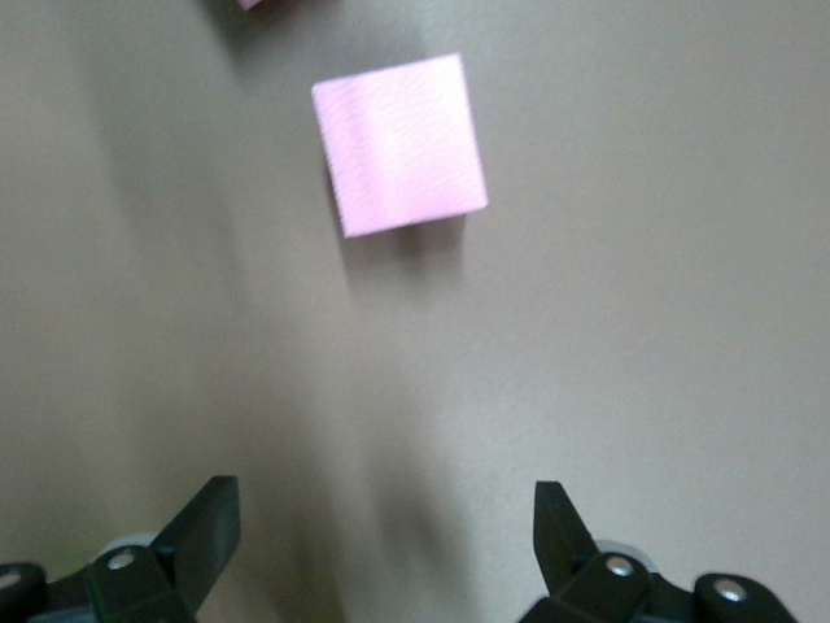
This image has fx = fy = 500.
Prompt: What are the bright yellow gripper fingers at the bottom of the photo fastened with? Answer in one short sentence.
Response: The gripper fingers are black, not bright yellow, and have silver screws.

Prompt: Required end-effector translation to the pink block at column 401, row 144?
Response: right: 0.3cm; up: 12.7cm; forward: 4.6cm

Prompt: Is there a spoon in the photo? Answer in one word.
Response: No

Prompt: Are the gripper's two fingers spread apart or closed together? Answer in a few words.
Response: Spread apart

